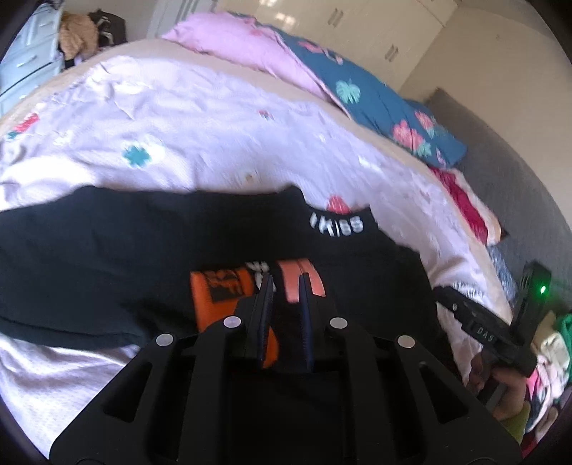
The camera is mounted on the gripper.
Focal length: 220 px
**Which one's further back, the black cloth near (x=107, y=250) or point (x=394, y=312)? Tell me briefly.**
That would be point (x=394, y=312).

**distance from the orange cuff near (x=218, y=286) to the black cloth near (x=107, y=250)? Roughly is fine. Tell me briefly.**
Approximately 0.10 meters.

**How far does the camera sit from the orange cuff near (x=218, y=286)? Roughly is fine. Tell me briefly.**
About 0.17 meters.

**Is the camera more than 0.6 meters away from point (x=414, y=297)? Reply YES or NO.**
NO

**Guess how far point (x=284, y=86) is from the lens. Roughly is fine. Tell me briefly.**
Looks like 0.75 meters.

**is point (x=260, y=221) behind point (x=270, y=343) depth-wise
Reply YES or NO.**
YES

